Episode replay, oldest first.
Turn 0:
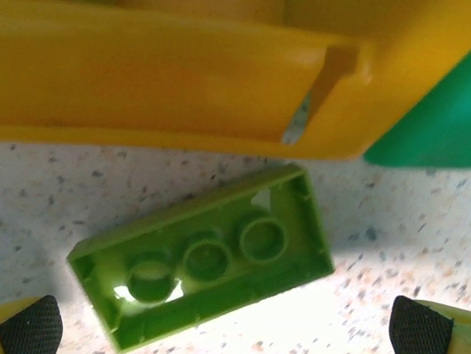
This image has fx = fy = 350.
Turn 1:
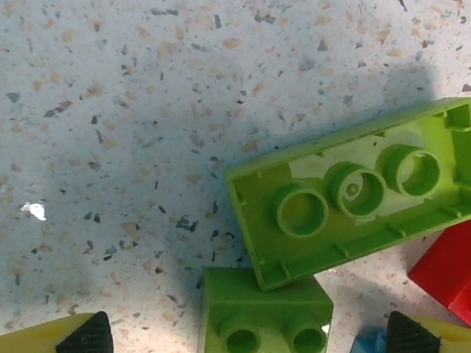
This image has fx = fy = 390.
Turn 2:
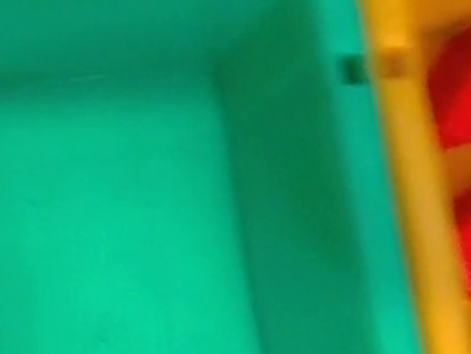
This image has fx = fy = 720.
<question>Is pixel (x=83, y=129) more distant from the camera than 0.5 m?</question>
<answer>No.</answer>
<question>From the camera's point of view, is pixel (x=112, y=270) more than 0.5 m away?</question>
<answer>No.</answer>
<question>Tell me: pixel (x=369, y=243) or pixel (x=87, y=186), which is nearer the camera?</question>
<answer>That would be pixel (x=369, y=243).</answer>
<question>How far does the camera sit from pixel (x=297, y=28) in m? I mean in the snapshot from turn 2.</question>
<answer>Its depth is about 0.168 m.</answer>
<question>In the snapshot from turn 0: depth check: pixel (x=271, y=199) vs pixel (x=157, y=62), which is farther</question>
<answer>Pixel (x=271, y=199), I'd say.</answer>
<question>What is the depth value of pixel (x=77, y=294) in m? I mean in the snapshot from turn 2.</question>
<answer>It's about 0.207 m away.</answer>
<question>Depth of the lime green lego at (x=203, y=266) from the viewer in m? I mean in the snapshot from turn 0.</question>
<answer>Roughly 0.098 m from the viewpoint.</answer>
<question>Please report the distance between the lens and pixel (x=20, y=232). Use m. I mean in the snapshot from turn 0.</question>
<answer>Depth: 0.092 m.</answer>
